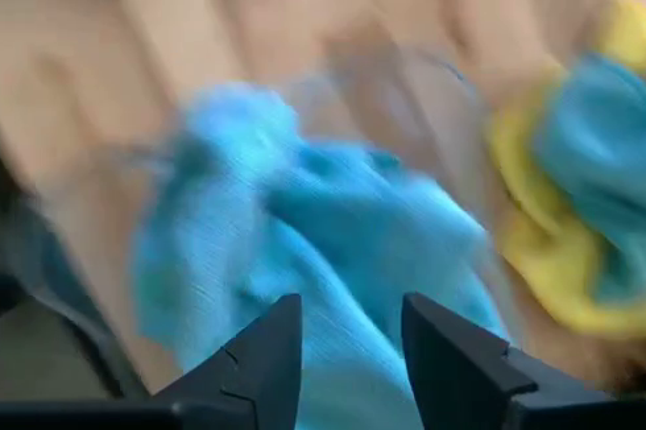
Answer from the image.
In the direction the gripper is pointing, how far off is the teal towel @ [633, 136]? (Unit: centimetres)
12.6 centimetres
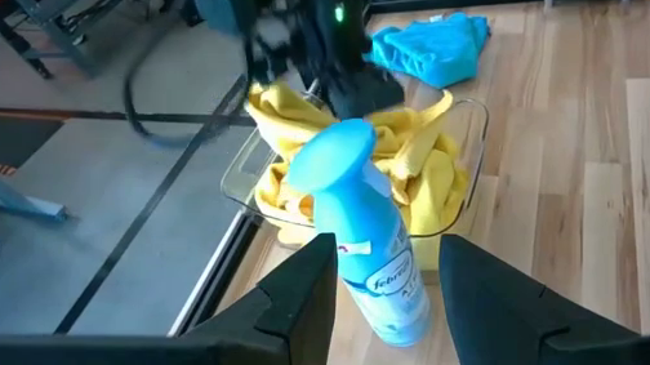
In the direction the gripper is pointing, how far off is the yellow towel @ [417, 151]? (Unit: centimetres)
26.2 centimetres
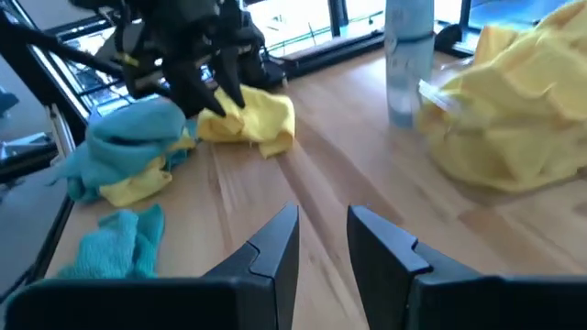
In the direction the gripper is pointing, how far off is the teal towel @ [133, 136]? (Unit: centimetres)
30.3 centimetres
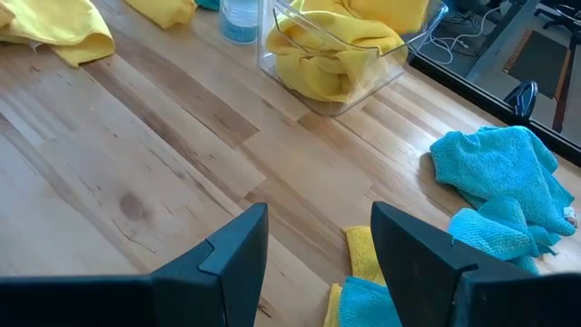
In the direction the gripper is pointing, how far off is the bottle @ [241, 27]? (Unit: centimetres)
36.0 centimetres
